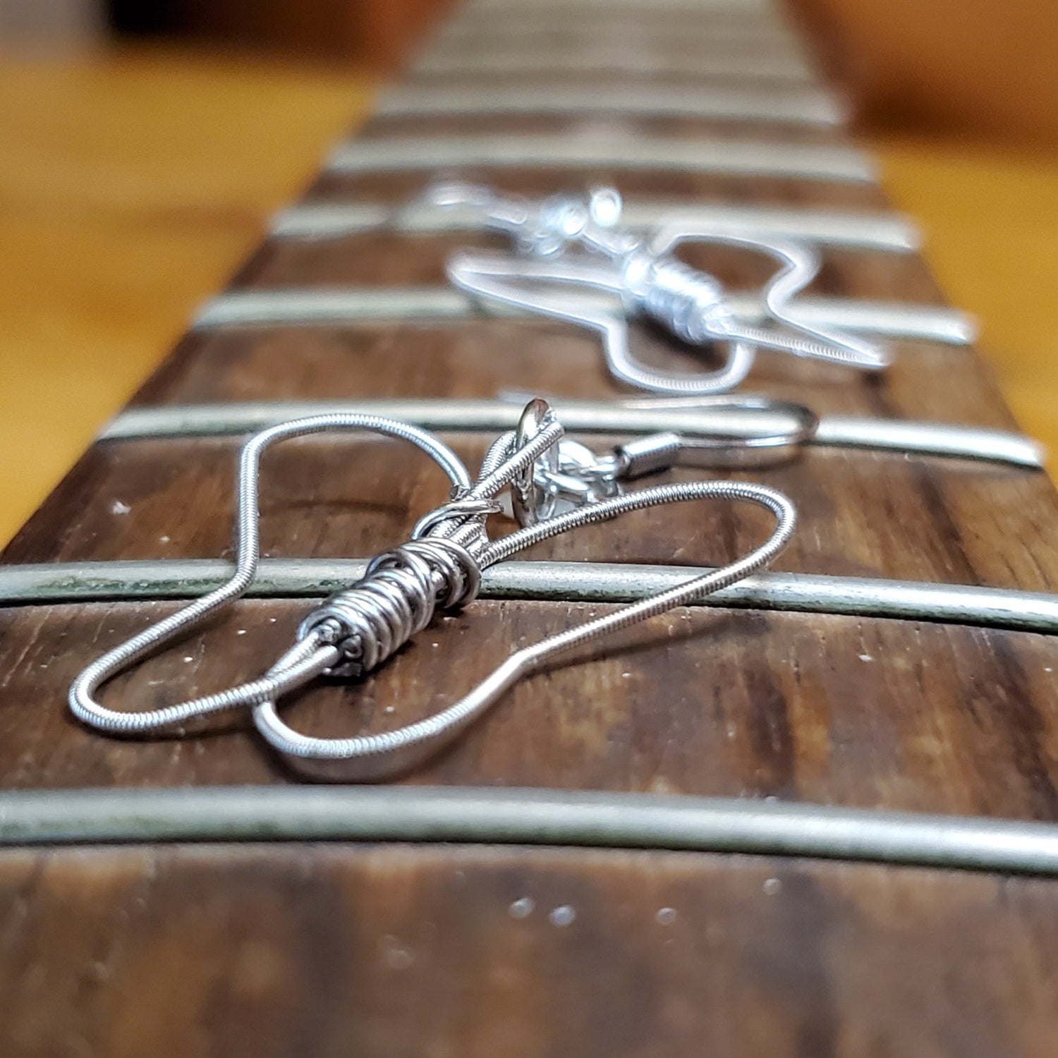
the fret at (587, 423) len - 5.2 centimeters.
sensor-to-twisted wire knot at (393, 602) distance - 7.9 centimeters.
